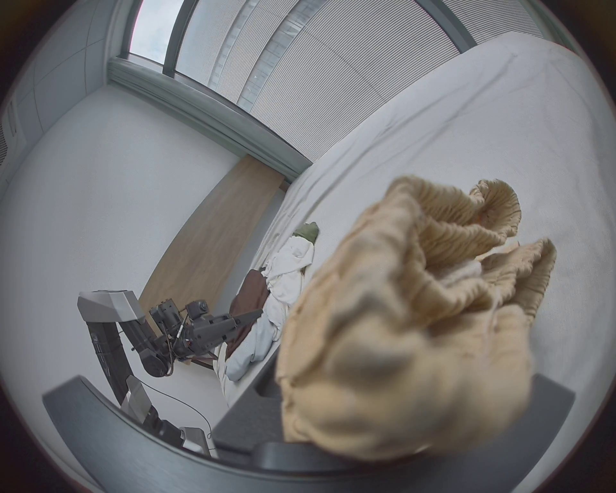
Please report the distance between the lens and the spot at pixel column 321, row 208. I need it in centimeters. It's roughly 57.7 centimeters from the lens.
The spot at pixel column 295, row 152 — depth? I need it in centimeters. It's 117.9 centimeters away.
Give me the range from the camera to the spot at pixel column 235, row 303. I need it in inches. The depth is 23.6 inches.
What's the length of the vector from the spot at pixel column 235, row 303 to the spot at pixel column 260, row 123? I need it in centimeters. My estimate is 130.2 centimeters.
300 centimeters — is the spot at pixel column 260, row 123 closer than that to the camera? yes
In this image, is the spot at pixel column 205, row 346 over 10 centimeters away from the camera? yes
